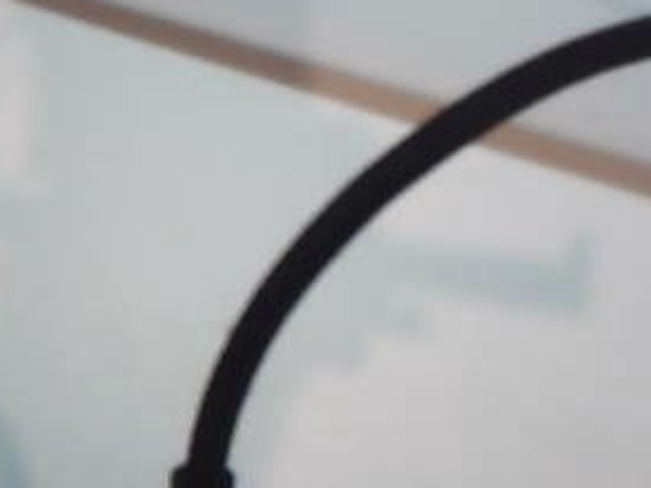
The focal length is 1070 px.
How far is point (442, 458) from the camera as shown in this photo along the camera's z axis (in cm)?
29.5

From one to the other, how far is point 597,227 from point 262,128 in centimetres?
9.8

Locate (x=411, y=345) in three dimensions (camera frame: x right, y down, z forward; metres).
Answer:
(0.024, 0.028, 0.298)

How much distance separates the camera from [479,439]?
292 millimetres

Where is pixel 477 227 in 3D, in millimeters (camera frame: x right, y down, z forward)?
(41, -4, 292)

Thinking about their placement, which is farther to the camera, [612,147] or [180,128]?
[180,128]

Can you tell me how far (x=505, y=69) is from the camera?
0.914 ft

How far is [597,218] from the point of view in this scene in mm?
283

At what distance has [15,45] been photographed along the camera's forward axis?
33.4 cm

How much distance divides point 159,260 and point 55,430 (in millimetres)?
64

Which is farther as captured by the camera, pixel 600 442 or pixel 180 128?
pixel 180 128

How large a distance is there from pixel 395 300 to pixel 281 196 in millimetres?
44

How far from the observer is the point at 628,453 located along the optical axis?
28.1cm

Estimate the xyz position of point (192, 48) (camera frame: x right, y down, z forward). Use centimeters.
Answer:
(-3.9, -5.8, 31.6)

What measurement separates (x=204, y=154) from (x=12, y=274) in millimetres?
75

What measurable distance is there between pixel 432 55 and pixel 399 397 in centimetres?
9.4

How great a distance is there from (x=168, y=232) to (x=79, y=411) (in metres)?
0.063

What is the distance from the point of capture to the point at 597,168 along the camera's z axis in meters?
0.283

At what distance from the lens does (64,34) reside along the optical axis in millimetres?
329

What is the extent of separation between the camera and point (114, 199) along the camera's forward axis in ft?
1.064
